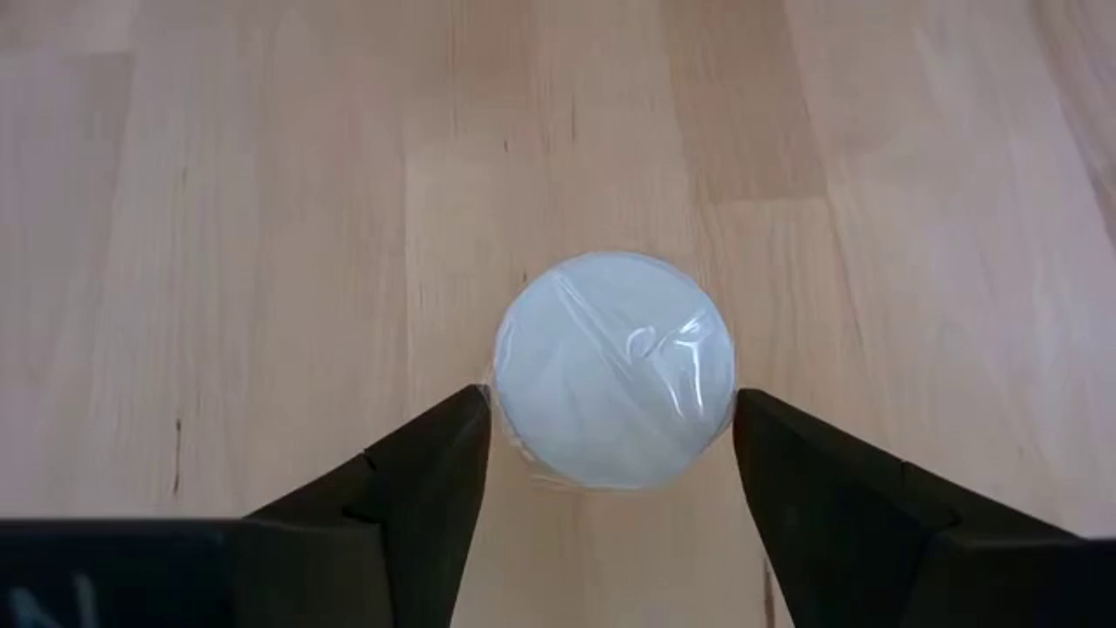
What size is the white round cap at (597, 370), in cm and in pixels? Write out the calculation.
Physical span ≈ 4.3 cm
Opposite edges: (496, 370), (733, 370)
Span in the image = 733 - 496 = 237 px
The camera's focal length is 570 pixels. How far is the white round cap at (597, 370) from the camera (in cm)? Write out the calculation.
Distance = focal length × physical span / span in the image = 570 × 4.3 / 237 = 10.3 cm
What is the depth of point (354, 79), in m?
0.191
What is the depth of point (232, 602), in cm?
3.7
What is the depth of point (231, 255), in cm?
17.2
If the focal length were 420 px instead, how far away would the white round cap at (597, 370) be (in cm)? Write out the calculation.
Distance = focal length × physical span / span in the image = 420 × 4.3 / 237 = 7.6 cm
